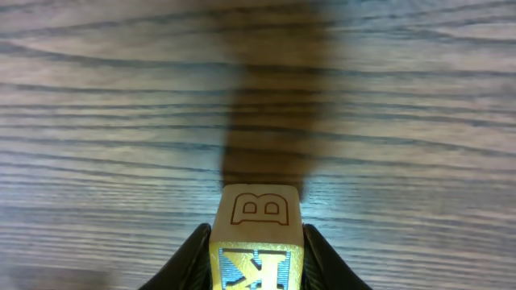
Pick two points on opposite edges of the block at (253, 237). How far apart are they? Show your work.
True size ≈ 3.0 cm
Endpoints: (210, 237), (302, 237)
Apparent size = 302 - 210 = 92 px
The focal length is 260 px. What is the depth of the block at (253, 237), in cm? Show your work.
Distance = focal length × true size / apparent size = 260 × 3.0 / 92 = 8.5 cm
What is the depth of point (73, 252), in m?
0.136
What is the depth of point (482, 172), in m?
0.097
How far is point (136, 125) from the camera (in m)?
0.101
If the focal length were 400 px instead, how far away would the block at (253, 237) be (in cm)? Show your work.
Distance = focal length × true size / apparent size = 400 × 3.0 / 92 = 13.0 cm
